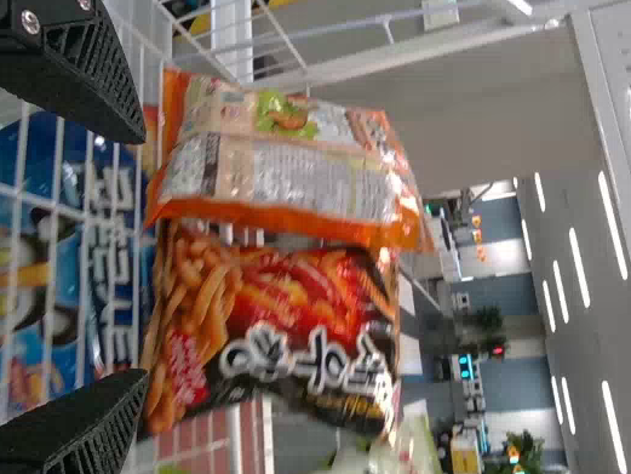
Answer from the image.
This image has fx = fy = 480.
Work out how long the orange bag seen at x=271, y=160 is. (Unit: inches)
8.2 in
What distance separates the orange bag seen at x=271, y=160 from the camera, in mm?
360 mm
